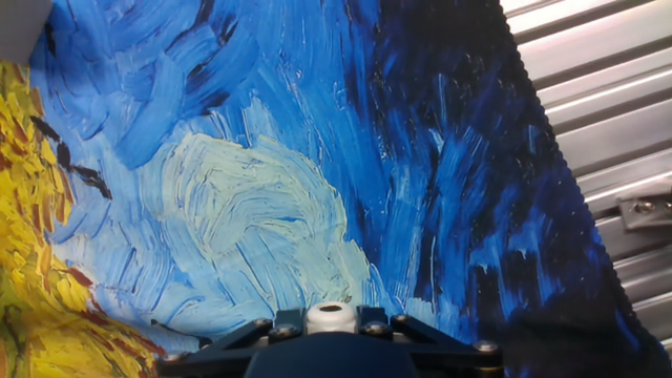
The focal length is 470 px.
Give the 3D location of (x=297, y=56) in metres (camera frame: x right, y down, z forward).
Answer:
(-0.034, -0.104, 0.384)

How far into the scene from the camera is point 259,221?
39.6cm

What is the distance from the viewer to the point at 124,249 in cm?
39.9

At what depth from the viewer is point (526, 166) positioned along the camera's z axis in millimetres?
388

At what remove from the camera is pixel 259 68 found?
385 millimetres

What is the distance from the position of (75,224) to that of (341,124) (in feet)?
0.78

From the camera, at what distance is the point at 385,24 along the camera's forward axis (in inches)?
14.99

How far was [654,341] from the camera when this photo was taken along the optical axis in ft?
1.29

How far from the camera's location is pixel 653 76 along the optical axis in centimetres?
38.3

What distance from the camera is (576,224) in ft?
1.28

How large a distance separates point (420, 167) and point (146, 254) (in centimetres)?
24.0

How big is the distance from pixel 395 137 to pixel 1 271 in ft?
1.14

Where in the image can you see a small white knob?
[331, 313]

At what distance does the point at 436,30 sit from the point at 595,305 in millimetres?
261

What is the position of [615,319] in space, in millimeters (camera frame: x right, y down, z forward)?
(230, 112, 396)
